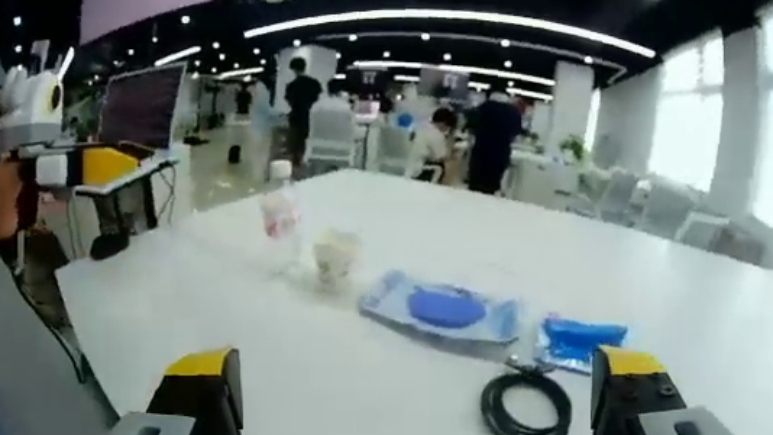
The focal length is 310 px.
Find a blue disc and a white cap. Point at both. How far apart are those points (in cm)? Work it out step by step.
Blue disc: at (442, 308), depth ≈ 40.7 cm
White cap: at (281, 167), depth ≈ 42.6 cm
Offset across the image ≈ 30.8 cm
Depth offset = 42.6 − 40.7 = 1.9 cm
Distance = √(offset across the image² + depth offset²) = √(30.8² + 1.9²) = 30.9 cm
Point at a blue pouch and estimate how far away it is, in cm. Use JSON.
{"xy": [568, 341], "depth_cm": 34.4}
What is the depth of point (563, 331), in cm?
34.8
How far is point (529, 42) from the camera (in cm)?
444.2
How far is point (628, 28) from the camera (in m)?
2.734
